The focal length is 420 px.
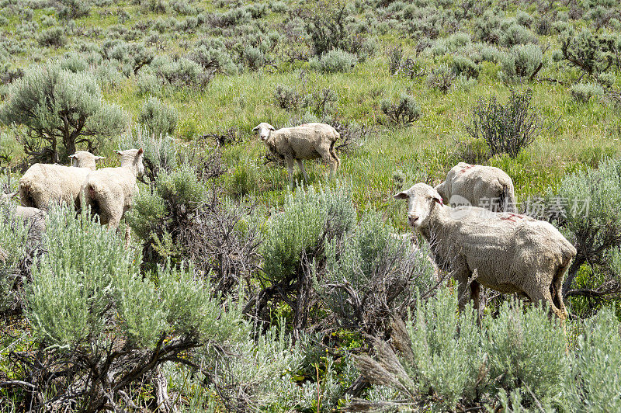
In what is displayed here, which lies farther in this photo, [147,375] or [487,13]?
[487,13]

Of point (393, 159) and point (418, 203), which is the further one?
point (393, 159)

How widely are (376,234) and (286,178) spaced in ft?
17.6

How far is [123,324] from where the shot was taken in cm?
255

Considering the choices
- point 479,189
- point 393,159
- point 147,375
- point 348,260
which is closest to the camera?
point 147,375

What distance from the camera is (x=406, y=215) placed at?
6.71 metres

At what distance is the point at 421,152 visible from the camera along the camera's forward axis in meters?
9.14

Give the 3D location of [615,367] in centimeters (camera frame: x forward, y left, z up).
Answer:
(209, -153, -81)

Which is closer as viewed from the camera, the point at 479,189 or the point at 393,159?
the point at 479,189

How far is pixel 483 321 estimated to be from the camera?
2812 mm

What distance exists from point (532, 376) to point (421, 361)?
0.67m

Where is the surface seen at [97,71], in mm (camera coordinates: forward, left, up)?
(16688, 8521, 5386)

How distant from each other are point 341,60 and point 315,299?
492 inches

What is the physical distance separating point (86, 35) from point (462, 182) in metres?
31.6

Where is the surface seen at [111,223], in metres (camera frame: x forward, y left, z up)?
(5.80, 2.77, -0.24)

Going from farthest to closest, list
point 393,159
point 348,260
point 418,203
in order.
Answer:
point 393,159
point 418,203
point 348,260

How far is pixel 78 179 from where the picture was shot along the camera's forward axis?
650cm

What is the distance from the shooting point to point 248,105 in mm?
12656

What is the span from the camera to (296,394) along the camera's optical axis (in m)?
3.30

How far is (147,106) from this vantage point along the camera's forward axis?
37.1ft

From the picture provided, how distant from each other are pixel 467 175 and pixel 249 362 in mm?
4040

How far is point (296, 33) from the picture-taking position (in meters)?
23.6

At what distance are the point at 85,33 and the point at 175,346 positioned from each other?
109 feet
